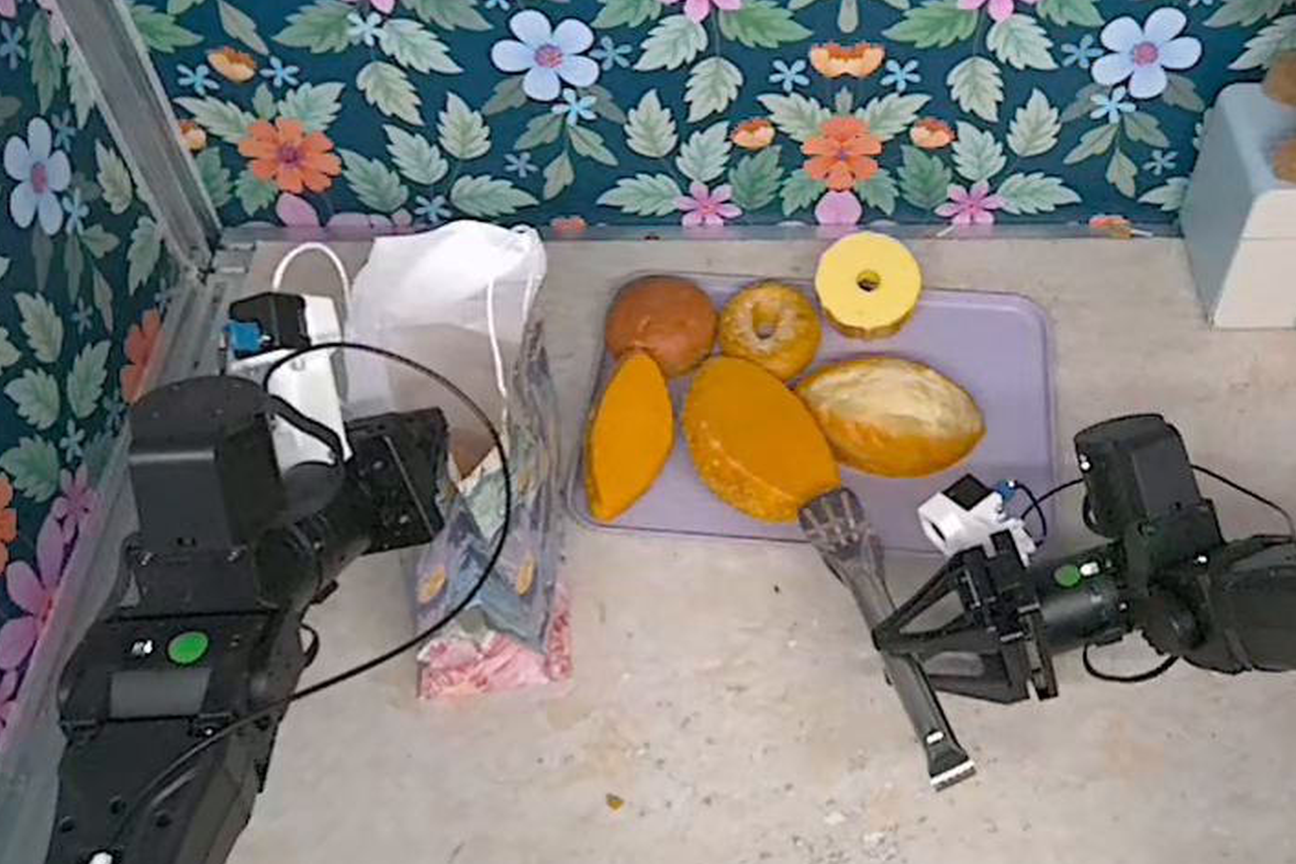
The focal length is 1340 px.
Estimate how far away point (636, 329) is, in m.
1.100
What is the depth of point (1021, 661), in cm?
81.2
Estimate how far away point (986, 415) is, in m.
1.087
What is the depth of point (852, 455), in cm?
104.4
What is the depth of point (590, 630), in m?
0.983
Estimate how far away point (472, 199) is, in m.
1.237
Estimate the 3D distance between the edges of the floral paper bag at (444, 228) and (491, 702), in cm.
33.5
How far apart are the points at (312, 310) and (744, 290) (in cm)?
50.5
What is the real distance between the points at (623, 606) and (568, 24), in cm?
47.2
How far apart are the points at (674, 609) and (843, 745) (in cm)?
15.9
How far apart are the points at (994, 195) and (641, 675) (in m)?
0.557
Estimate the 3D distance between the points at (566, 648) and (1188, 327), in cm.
59.5
